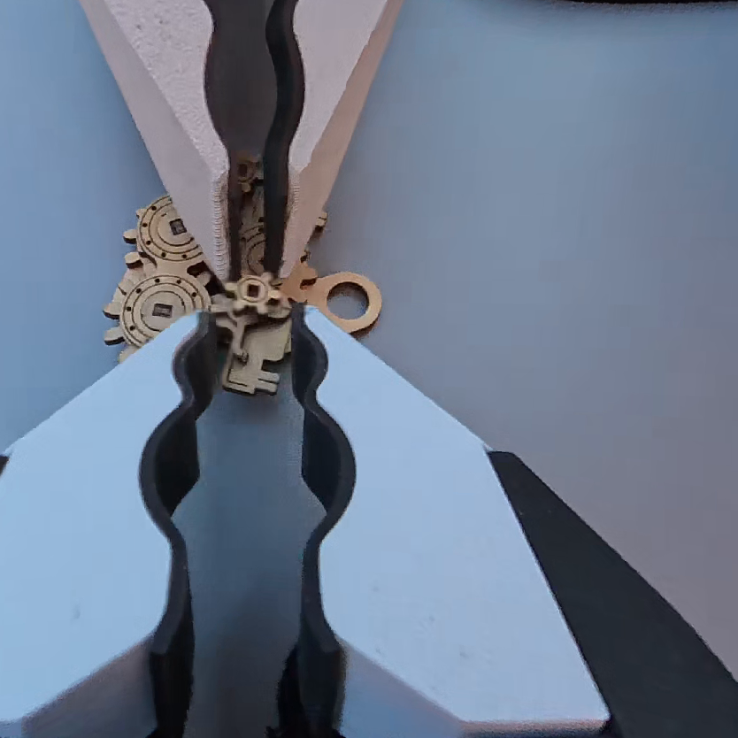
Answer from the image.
Point (601, 571) vs point (370, 52): is the first one farther from the camera?
Answer: No.
Checking: how far is point (11, 158) from point (601, 571) in cm?
Answer: 17.2cm.
Tell me the distance from the viewpoint to point (11, 158). Report lengths in cm.
Answer: 17.8cm.
If I'm looking through this camera, how far away is point (19, 690) in cm?
Answer: 6.1cm.
How much distance separates the camera from point (103, 366) in cm?
Answer: 16.2cm.
